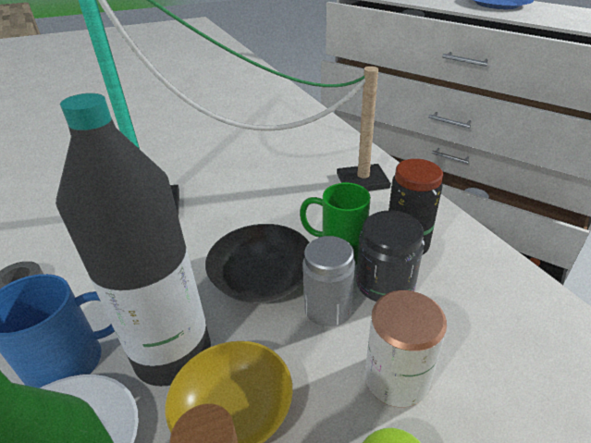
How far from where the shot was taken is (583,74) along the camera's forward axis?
0.929 m

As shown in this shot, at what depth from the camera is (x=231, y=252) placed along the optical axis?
2.063 feet

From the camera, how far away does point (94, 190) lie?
13.58 inches

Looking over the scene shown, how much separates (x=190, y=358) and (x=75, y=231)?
196 mm

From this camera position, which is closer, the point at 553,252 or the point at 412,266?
the point at 412,266

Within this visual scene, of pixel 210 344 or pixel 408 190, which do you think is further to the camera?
pixel 408 190

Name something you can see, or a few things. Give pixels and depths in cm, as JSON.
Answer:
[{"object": "bowl", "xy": [236, 388], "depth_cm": 48.2}, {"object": "mug", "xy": [47, 340], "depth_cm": 45.3}, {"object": "can", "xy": [403, 347], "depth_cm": 39.0}]

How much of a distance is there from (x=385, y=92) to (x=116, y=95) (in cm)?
81.1

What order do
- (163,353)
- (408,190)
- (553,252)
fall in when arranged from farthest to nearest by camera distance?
(553,252), (408,190), (163,353)

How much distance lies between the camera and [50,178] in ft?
2.741

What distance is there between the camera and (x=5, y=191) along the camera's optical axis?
80.7 centimetres

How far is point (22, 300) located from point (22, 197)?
0.361 meters

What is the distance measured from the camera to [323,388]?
1.573 feet

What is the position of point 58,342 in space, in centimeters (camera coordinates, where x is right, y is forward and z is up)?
(-23.5, 46.3, -12.2)

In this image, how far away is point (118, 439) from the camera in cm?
44.1

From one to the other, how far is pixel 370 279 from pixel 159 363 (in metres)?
0.260

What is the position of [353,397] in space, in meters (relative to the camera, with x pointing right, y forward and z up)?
(0.065, 0.469, -0.192)

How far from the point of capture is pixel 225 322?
0.559 metres
